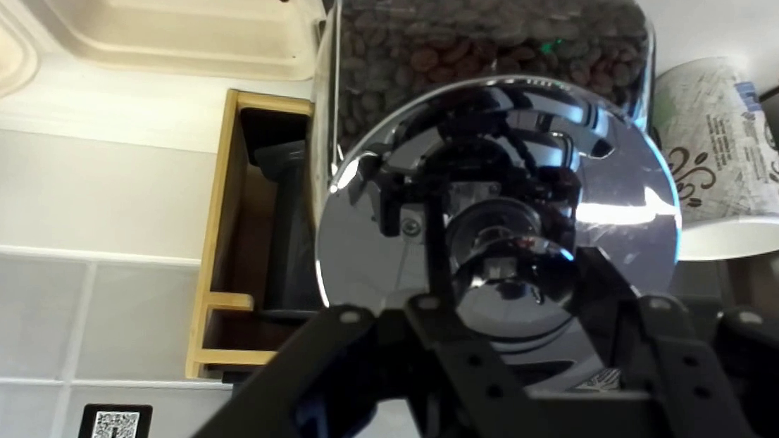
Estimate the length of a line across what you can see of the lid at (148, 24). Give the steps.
True span ~ 13.9 cm
Opposite edges: (44, 24), (317, 24)
Apparent span = 317 - 44 = 273 px
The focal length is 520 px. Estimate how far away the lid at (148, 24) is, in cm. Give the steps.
Distance from the camera = focal length * true span / apparent span = 520 * 13.9 / 273 = 26.5 cm
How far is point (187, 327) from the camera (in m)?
0.432
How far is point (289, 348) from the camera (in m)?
0.107
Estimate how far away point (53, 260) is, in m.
0.428
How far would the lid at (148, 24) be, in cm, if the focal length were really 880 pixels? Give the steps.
Distance from the camera = focal length * true span / apparent span = 880 * 13.9 / 273 = 44.8 cm
